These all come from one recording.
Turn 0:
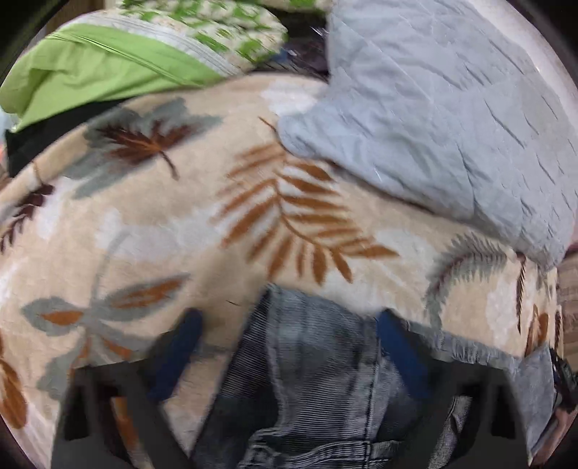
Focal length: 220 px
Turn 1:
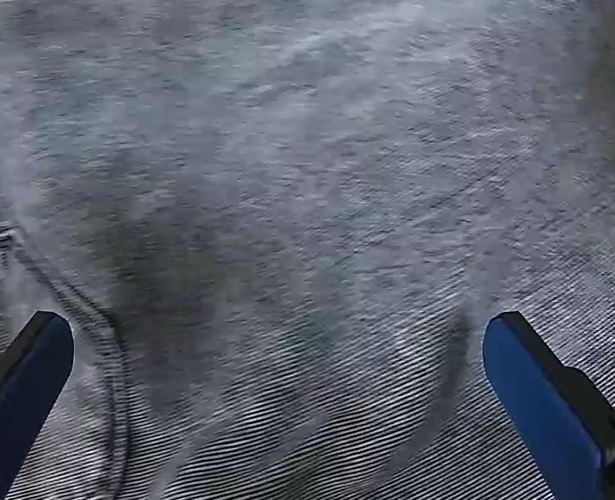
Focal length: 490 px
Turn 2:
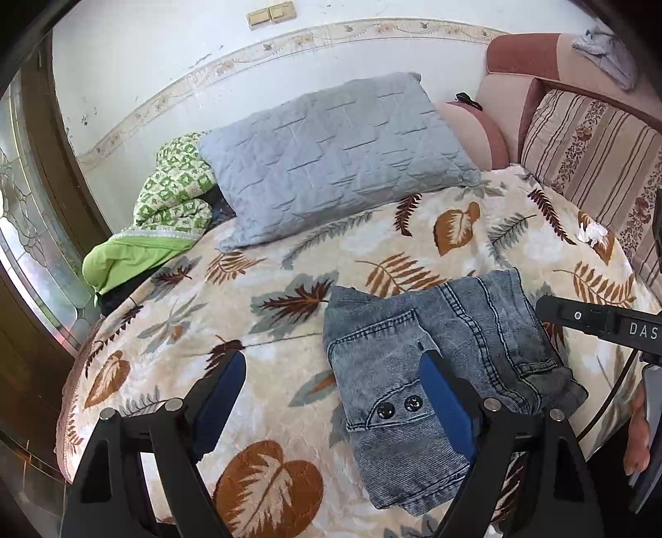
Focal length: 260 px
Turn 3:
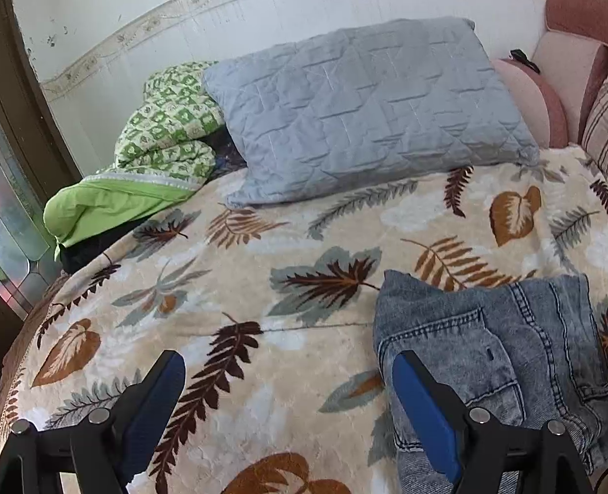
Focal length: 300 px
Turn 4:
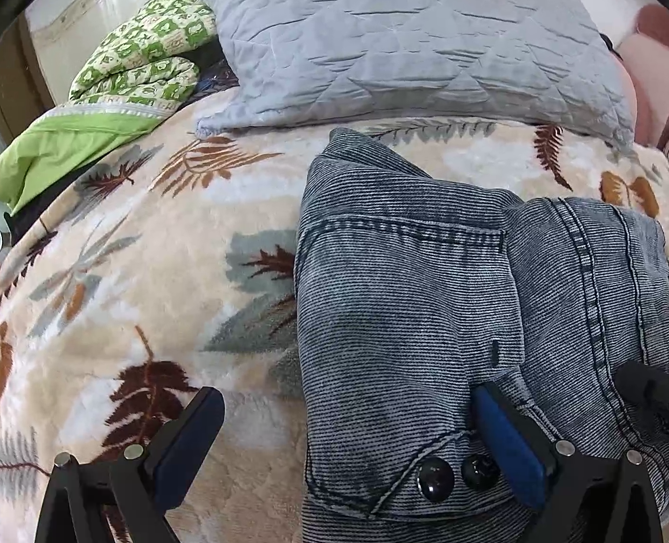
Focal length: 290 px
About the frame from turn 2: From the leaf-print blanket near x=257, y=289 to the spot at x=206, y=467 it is 12.0in.
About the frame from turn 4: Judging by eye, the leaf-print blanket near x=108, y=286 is 7.1in from the camera.
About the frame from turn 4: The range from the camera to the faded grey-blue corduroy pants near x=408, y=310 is 3.8in.
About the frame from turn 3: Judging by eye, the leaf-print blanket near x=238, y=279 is 16.2in from the camera.
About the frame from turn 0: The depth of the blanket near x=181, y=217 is 5.6in.
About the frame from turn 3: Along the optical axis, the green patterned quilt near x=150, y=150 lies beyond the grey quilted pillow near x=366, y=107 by 3.2in.
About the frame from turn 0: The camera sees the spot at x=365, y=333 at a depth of 4.5in.
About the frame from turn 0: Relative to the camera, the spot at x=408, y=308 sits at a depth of 6.0in.
